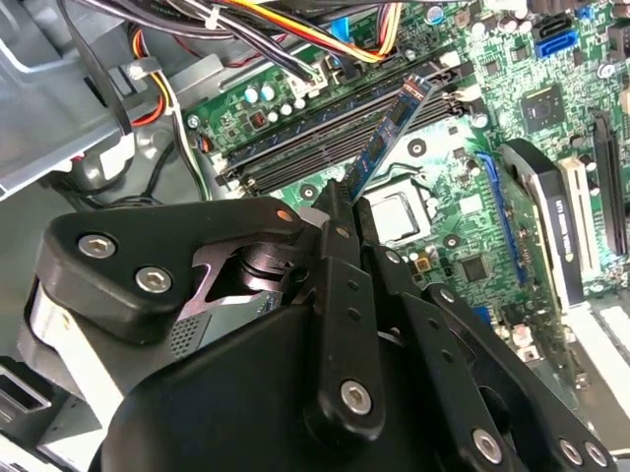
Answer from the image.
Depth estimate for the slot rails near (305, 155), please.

0.243 m.

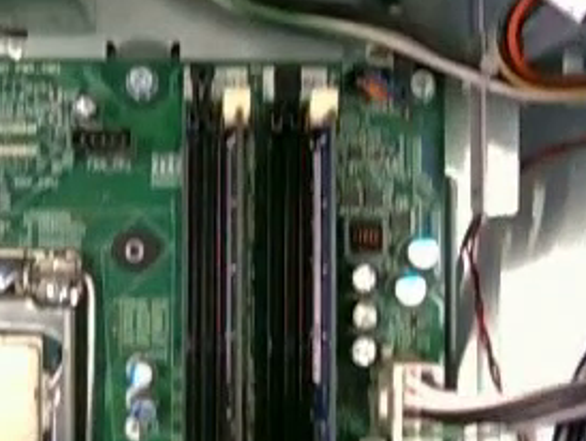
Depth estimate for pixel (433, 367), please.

0.200 m.

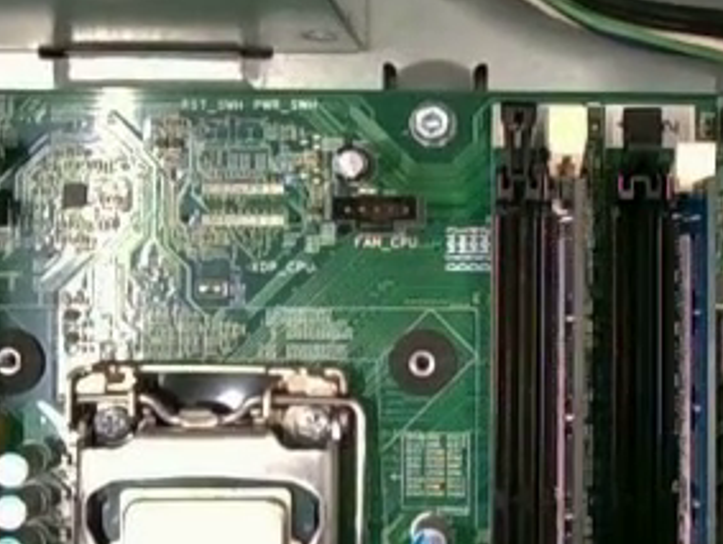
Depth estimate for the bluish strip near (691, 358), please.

0.164 m.

